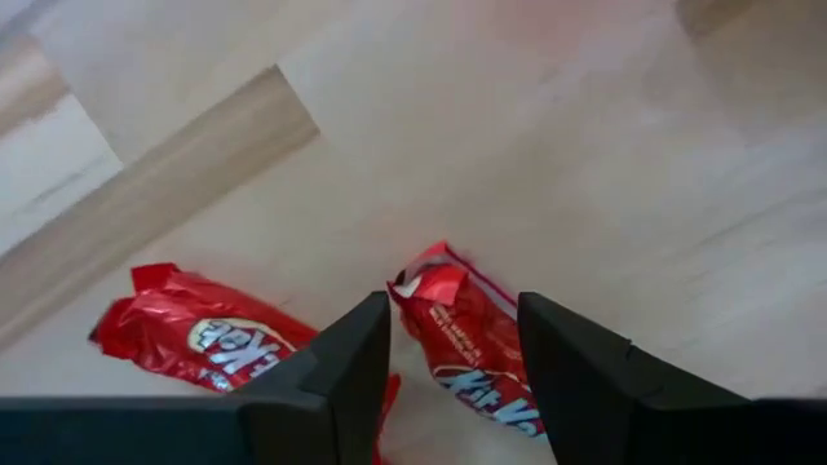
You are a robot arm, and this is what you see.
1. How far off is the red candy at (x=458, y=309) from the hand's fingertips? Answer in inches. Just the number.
0.3
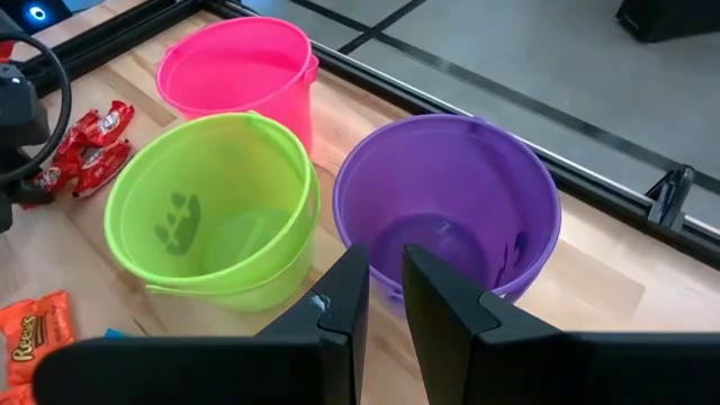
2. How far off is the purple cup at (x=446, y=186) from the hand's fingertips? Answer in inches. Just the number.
9.2
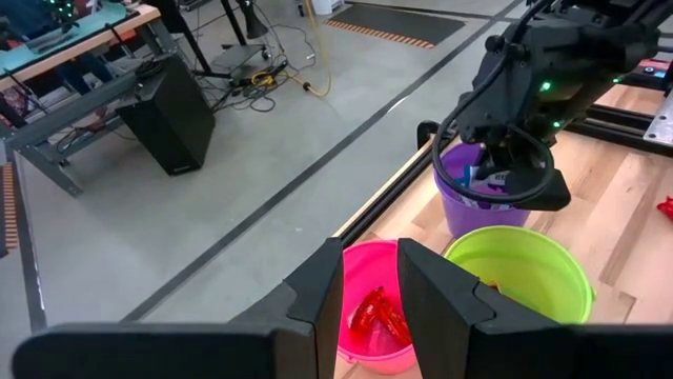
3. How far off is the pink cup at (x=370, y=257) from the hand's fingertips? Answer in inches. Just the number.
13.8
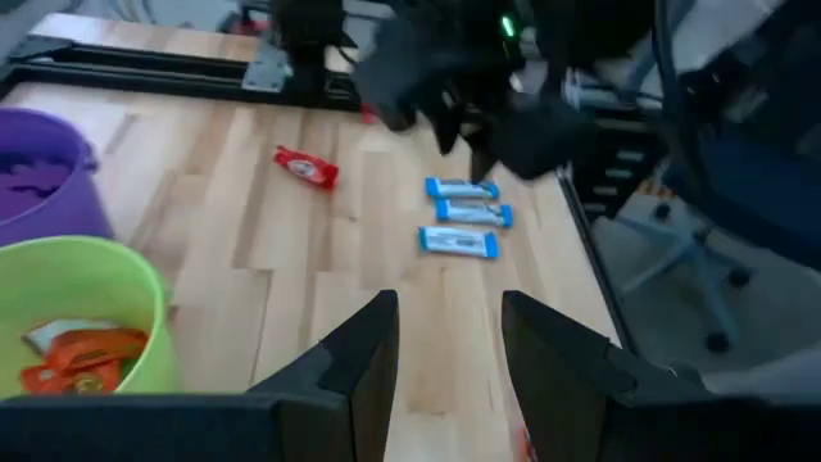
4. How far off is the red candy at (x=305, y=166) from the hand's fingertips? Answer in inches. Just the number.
16.9
